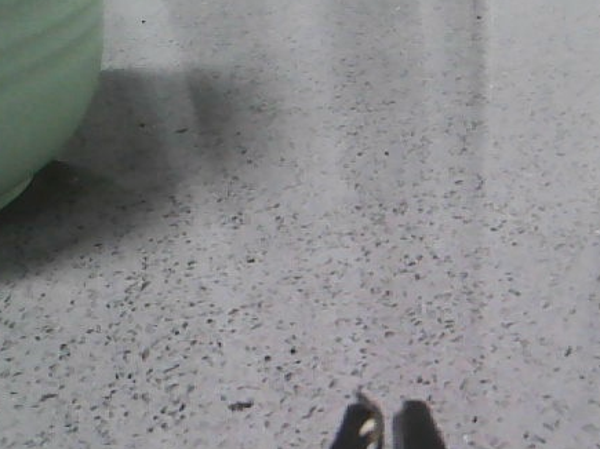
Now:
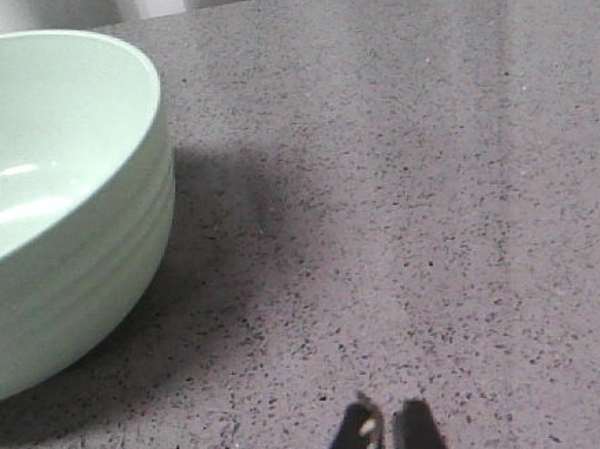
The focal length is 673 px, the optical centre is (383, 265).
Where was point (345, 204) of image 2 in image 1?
[299, 109]
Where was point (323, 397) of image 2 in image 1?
[251, 259]
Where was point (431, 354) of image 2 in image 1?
[379, 224]
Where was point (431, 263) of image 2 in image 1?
[386, 153]
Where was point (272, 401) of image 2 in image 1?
[191, 263]
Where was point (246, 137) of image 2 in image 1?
[200, 60]
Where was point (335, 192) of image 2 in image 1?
[290, 100]
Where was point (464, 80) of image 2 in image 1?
[434, 22]
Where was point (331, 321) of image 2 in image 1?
[270, 198]
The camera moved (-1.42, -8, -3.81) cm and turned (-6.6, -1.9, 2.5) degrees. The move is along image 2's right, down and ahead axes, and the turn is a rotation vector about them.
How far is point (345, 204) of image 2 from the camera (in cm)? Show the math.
In image 1: (299, 109)
Lens distortion: small
Corrected for the turn = (299, 109) rotated by (6.6, 1.9, -2.5) degrees = (310, 29)
Shift in y = 29 − 204 = -175 px
Pixels from centre = 29 − 265 = -236 px
Depth = (focal length × move down − pixels from centre × move ahead) / shift = (673 × (-8) − (-236) × (-3.81)) / (-175) = (-5384 − 899.16) / (-175) = -6283.16 / (-175) = 35.9 cm
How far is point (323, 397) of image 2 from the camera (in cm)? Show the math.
In image 1: (251, 259)
Lens distortion: small
Corrected for the turn = (251, 259) rotated by (6.6, 1.9, -2.5) degrees = (271, 187)
Shift in y = 187 − 397 = -210 px
Pixels from centre = 187 − 265 = -78 px
Depth = (focal length × move down − pixels from centre × move ahead) / shift = (673 × (-8) − (-78) × (-3.81)) / (-210) = (-5384 − 297.18) / (-210) = -5681.18 / (-210) = 27.1 cm
